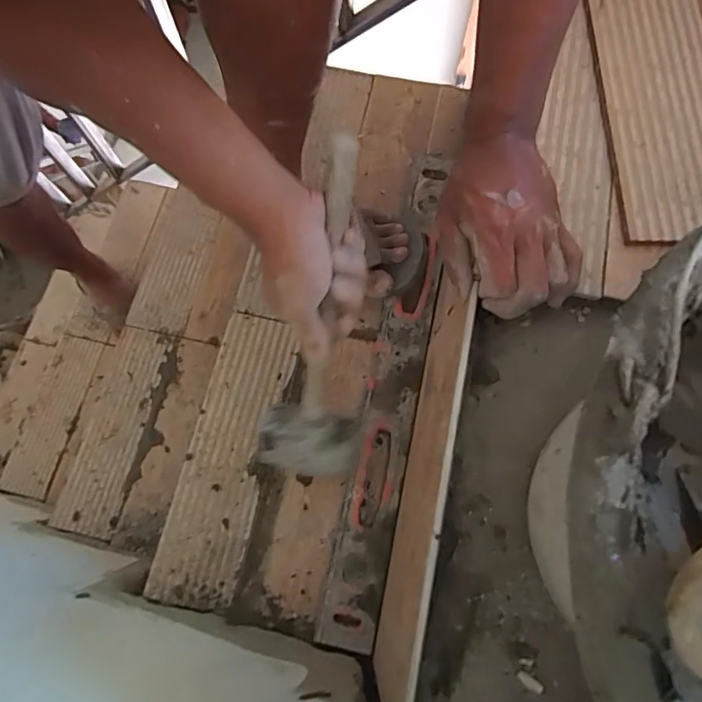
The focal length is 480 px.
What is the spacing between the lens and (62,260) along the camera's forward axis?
805 mm

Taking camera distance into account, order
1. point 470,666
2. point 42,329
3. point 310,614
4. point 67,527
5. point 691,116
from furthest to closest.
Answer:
point 42,329 > point 67,527 > point 310,614 > point 691,116 > point 470,666

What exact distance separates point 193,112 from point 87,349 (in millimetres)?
887

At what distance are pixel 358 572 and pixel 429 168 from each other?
1.643ft

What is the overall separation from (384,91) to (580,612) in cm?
70.8

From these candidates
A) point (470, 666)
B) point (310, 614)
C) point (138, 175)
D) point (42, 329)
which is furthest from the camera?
point (42, 329)

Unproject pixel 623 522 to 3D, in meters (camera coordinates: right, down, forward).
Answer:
(0.095, 0.060, 0.168)

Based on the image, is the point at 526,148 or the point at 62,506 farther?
the point at 62,506

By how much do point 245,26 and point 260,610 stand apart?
0.542m

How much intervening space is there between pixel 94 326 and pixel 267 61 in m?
0.854

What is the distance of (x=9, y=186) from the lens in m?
0.631

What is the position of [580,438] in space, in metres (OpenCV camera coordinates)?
(0.087, 0.033, 0.183)

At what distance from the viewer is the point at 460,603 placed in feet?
1.153

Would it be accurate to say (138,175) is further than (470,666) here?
Yes

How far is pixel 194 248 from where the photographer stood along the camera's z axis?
0.871 m

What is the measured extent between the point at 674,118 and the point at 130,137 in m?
0.435

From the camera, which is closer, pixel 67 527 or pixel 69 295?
pixel 67 527

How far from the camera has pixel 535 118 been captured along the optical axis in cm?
35.3

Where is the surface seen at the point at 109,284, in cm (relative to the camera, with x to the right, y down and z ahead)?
(-50.6, -13.8, 100.7)

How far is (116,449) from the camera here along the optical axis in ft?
2.528

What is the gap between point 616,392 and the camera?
178mm

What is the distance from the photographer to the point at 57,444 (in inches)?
39.09

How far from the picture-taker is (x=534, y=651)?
32.9 cm
